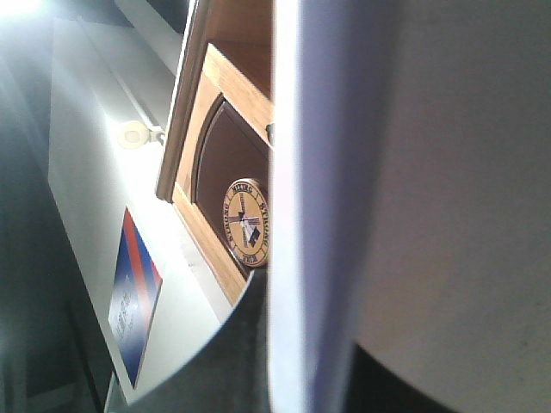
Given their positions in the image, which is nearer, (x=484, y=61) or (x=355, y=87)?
(x=355, y=87)

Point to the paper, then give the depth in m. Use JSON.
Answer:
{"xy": [297, 216], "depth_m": 0.069}

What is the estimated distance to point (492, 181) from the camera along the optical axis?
0.308 meters

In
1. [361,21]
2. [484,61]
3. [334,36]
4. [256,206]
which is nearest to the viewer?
[334,36]

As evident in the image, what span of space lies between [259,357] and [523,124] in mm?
294

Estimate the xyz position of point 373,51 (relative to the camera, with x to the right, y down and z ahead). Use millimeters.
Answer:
(41, -60, 184)

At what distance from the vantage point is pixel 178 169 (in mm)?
932

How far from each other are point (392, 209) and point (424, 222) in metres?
0.025

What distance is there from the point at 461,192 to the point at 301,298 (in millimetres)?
249

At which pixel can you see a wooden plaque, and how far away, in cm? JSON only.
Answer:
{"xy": [248, 223], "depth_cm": 73.9}

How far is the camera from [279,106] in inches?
2.84

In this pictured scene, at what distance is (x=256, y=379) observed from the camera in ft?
0.219

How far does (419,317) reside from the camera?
304 mm

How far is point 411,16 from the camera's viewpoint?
275 mm

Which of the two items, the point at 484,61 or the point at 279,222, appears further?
the point at 484,61

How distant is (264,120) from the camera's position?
699mm

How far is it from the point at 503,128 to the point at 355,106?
8.35 inches

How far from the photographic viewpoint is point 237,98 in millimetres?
754

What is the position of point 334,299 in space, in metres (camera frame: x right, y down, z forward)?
(0.013, 0.025, 0.096)
